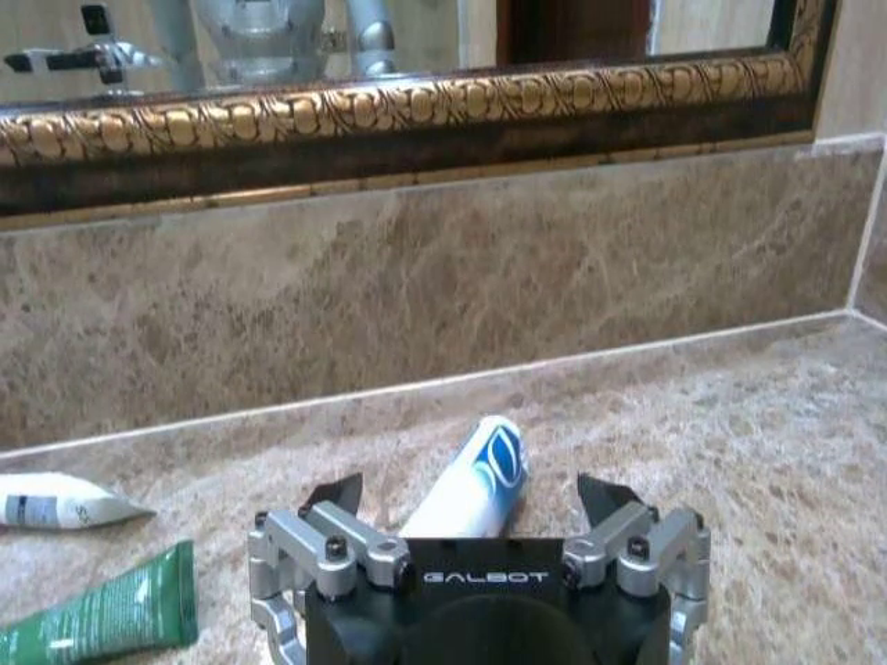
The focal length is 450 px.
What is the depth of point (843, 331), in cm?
40.2
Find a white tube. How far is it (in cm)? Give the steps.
Position in the image: (471, 480)
Edge pixels: (445, 470), (510, 517)
Span in the image = √((510 − 445)² + (517 − 470)²) = 80 px
Real span ≈ 4.0 cm
Depth = focal length × real span ÷ span in the image = 450 × 4.0 ÷ 80 = 22.5 cm
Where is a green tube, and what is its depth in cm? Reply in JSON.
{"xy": [104, 610], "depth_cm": 20.5}
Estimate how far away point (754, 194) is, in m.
0.383
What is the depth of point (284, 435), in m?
0.336
